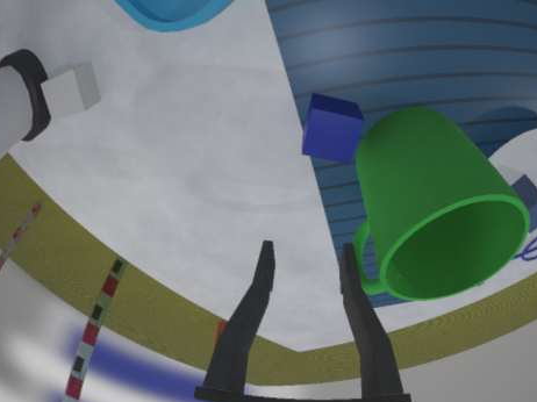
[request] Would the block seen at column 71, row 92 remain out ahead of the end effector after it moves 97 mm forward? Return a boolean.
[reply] false
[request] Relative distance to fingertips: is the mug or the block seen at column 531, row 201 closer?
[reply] the mug
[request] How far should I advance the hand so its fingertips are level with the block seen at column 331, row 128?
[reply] approximately 38 mm
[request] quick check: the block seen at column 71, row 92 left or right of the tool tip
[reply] left
